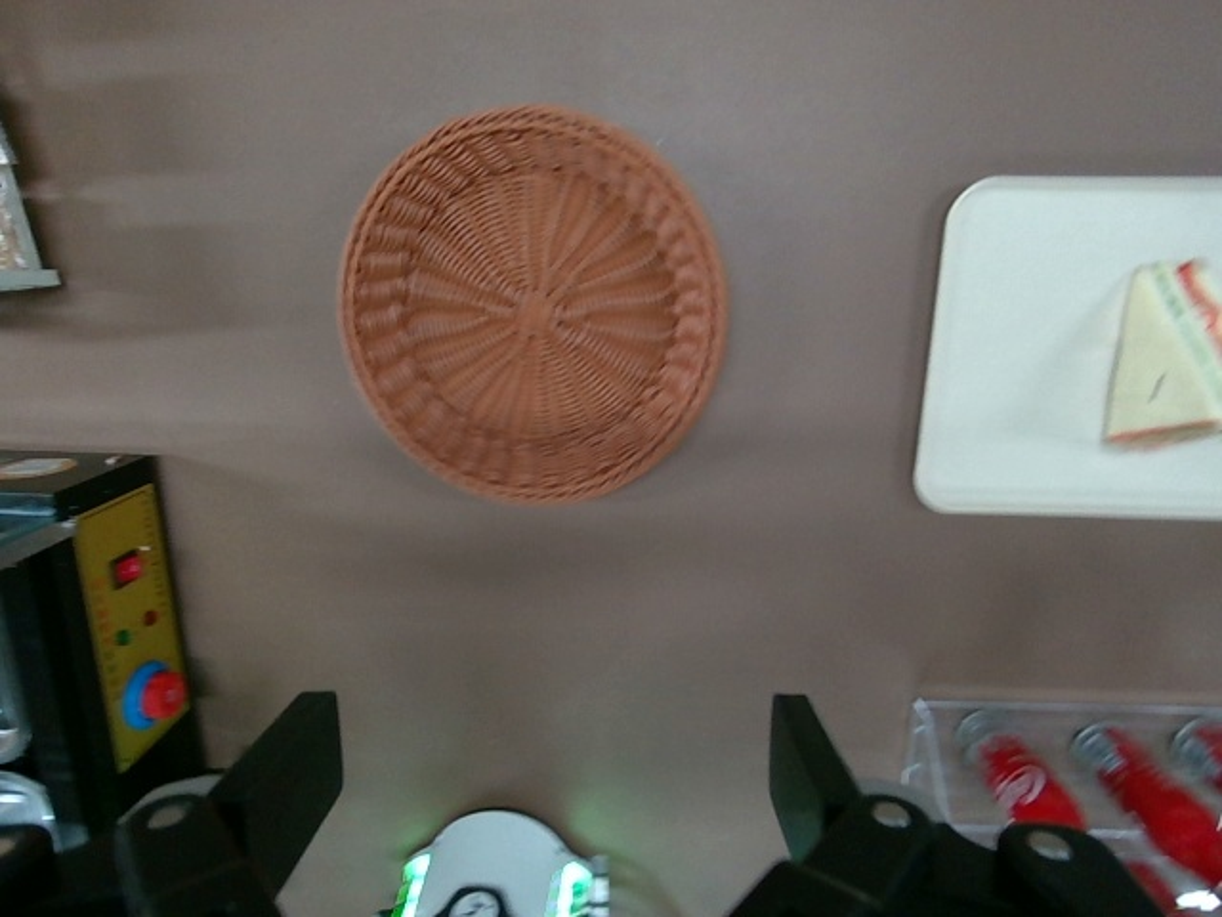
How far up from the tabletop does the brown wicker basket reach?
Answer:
~5.9 cm
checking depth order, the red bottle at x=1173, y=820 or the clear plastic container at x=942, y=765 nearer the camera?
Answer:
the red bottle
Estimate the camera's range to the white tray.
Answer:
~57.8 cm
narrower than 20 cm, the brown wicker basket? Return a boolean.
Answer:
false
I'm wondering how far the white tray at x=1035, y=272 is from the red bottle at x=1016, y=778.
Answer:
~40.6 cm
